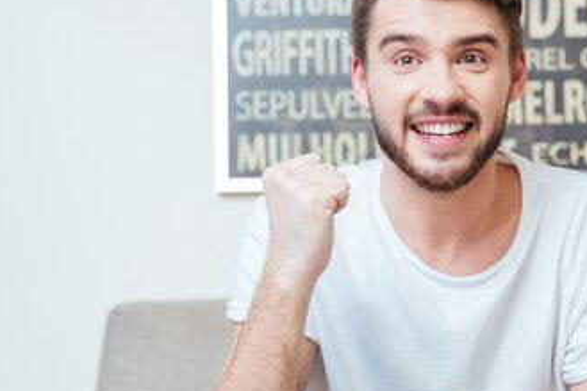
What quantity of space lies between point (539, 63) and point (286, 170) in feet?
3.19

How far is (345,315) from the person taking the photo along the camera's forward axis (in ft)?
5.67

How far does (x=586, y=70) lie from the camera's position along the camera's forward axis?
2486mm

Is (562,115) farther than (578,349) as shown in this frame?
Yes

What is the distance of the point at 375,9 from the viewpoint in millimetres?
1798

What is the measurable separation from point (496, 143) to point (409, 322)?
0.27 m

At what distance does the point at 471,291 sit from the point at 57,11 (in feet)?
3.96

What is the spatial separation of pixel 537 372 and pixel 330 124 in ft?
3.10

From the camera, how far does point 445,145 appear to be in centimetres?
172

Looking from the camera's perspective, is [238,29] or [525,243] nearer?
[525,243]

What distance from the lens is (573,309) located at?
168 cm

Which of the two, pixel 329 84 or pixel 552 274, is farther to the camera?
pixel 329 84

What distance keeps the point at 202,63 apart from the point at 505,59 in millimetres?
909

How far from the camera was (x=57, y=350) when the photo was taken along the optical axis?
252cm

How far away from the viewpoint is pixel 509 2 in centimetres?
177

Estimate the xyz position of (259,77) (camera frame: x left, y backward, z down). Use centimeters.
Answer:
(6, -252, -23)

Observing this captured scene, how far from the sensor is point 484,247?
69.2 inches

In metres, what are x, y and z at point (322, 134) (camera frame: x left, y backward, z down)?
(-0.06, -2.51, -0.12)

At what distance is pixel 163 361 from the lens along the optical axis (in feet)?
7.31

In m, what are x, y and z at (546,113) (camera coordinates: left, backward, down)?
(-0.49, -2.48, -0.16)

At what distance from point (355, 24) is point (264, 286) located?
0.43 meters
